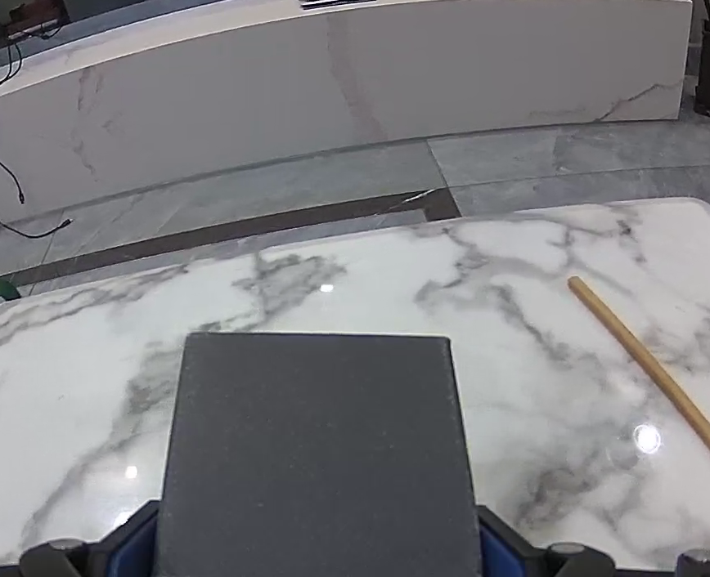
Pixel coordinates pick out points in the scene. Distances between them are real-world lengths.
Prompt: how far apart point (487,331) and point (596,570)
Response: 0.209 m

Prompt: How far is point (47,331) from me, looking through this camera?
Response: 0.327 m

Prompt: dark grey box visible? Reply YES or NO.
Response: YES

